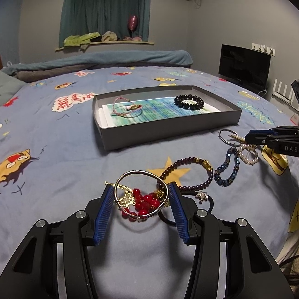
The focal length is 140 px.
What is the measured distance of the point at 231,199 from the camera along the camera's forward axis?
0.142m

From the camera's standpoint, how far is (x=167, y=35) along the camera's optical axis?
6.291ft

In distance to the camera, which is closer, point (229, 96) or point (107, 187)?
point (107, 187)

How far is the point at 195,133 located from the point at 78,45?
2263 mm

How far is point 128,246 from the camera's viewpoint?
101mm

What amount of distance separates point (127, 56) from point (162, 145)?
1.175 m

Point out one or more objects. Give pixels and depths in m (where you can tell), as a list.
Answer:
- cartoon-print blue bedspread [54, 142]: 0.205 m
- silver wire bangle [140, 193]
- shallow grey cardboard box [165, 135]: 0.213 m
- thin pink cord bracelet [127, 108]

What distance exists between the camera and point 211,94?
342mm

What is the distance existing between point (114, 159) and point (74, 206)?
79mm

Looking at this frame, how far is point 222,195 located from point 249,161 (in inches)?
3.49

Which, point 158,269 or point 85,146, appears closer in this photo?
point 158,269

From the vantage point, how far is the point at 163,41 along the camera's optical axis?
196.7 centimetres

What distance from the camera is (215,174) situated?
16.8 cm

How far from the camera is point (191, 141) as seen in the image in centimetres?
21.5

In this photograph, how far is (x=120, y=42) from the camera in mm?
1772

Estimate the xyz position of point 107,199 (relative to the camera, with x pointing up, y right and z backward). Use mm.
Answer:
(-36, -30, -96)

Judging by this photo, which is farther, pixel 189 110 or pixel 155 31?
pixel 155 31

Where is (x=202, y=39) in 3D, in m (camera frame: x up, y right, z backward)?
(1.817, 0.904, -1.692)
